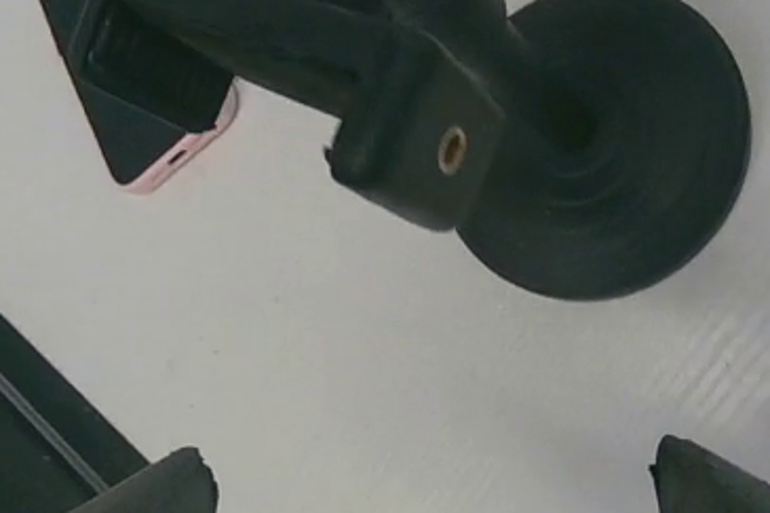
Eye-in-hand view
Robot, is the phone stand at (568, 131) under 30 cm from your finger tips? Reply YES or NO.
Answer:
YES.
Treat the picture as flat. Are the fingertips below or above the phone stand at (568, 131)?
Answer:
Below.
